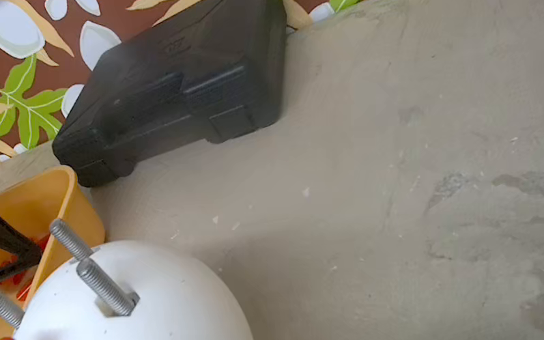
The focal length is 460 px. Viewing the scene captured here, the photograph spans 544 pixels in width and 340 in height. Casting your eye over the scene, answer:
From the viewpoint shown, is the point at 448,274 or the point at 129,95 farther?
the point at 129,95

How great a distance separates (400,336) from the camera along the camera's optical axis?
0.809 ft

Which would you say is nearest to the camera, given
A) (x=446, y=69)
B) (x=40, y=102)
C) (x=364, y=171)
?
(x=364, y=171)

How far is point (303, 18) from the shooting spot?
0.545 m

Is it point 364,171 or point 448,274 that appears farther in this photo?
point 364,171

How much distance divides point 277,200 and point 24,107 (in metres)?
0.490

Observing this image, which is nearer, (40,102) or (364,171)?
(364,171)

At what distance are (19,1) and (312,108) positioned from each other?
402mm

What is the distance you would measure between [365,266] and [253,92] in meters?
0.164

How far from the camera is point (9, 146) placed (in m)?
0.688

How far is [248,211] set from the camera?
34.9cm

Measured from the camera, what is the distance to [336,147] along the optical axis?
0.359m

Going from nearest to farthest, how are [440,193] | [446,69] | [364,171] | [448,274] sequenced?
[448,274]
[440,193]
[364,171]
[446,69]

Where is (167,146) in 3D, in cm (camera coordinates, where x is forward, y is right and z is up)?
(43.8, -10.3, 2.1)

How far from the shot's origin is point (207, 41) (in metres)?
0.429

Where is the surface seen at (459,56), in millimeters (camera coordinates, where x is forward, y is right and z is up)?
(376, 126, 75)

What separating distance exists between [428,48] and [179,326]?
11.91 inches

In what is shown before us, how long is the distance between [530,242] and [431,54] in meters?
0.174

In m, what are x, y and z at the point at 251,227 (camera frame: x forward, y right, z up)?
(0.337, -0.018, -0.038)

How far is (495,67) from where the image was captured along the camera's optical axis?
1.159ft

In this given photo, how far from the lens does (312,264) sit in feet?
0.969

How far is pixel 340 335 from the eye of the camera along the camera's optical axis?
0.258 m

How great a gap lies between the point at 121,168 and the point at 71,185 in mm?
99
